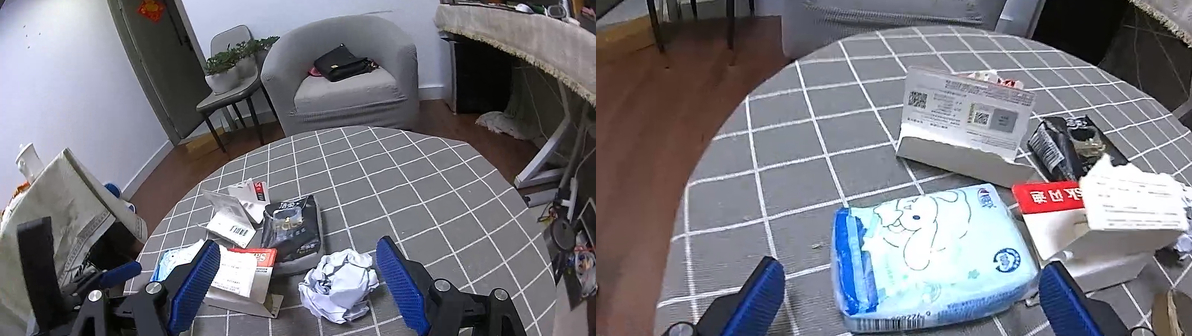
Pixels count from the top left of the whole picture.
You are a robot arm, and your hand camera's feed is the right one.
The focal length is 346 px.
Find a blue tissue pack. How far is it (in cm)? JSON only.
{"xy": [929, 262], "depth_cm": 12.5}
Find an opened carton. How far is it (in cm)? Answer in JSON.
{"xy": [963, 133], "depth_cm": 20.7}
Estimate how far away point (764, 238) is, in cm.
14.6
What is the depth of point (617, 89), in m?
0.946
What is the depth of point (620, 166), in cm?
73.4
